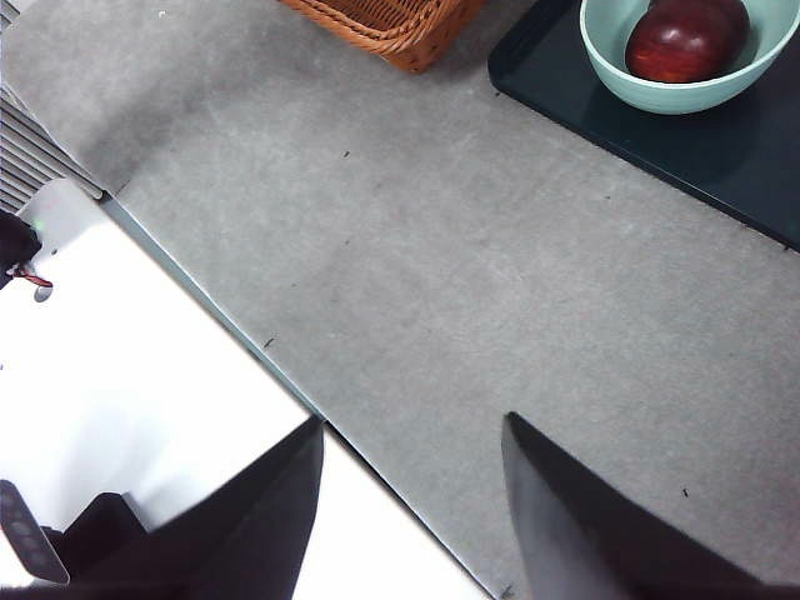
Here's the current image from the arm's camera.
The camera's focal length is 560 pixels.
**how far is the teal bowl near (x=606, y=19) off the gripper line vertically in the hand cam
[inches]**
up 4.3

**In gripper-forward terms, how far away is the dark tray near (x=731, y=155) from the tips, in inches? Leave out the unit.**
9.8

**What move in the plane at right angles to the fingers makes the tool tip face the dark tray head-on, in inches?**
right 7.7, up 1.1

**How far forward along the gripper's axis does the teal bowl sit relative to the gripper's fingertips, in inches? Leave out the unit.**
12.1

